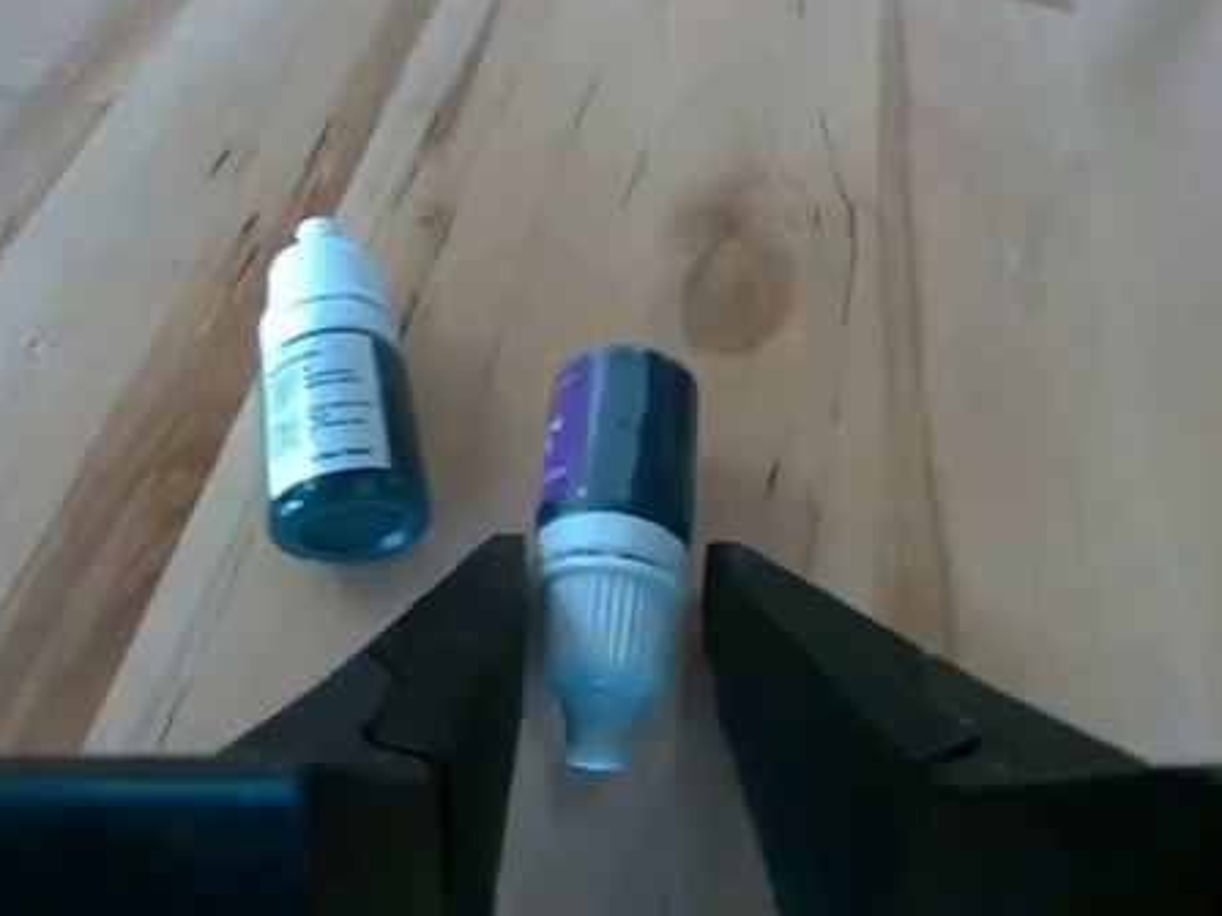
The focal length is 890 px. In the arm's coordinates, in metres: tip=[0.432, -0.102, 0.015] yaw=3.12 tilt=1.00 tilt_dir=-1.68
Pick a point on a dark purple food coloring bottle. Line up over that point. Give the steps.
Dark purple food coloring bottle: pixel (619, 438)
Spot straight below the gripper: (631, 585)
Error right in the picture ≈ -0.003 m
Error up in the picture ≈ 0.010 m
Picture right, in the arm's axes = (cos(yaw), sin(yaw)) = (cos(3.12), sin(3.12)) = (-1.000, 0.022)
Picture up, in the arm's axes = (-sin(yaw), cos(yaw)) = (-0.022, -1.000)
Move = error right · picture right + error up · picture up = -0.003 · (-1.000, 0.022) + 0.010 · (-0.022, -1.000) = (0.003, -0.010) m
Goal = tip + move = (0.432, -0.102) + (0.003, -0.010) = (0.435, -0.112) m
Length of the move = √(0.003² + (-0.010)²) = 0.010 m
Lined up before moving (within 0.02 m)? 0.010 < 0.02, so yes
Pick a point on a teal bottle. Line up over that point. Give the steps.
Teal bottle: pixel (337, 422)
Spot straight below the gripper: (631, 585)
Error right in the picture ≈ -0.036 m
Error up in the picture ≈ 0.013 m
Picture right, in the arm's axes = (cos(yaw), sin(yaw)) = (cos(3.12), sin(3.12)) = (-1.000, 0.022)
Picture up, in the arm's axes = (-sin(yaw), cos(yaw)) = (-0.022, -1.000)
Move = error right · picture right + error up · picture up = -0.036 · (-1.000, 0.022) + 0.013 · (-0.022, -1.000) = (0.036, -0.014) m
Goal = tip + move = (0.432, -0.102) + (0.036, -0.014) = (0.468, -0.116) m
Length of the move = √(0.036² + (-0.014)²) = 0.039 m
Lined up before moving (within 0.02 m)? 0.039 ≥ 0.02, so no
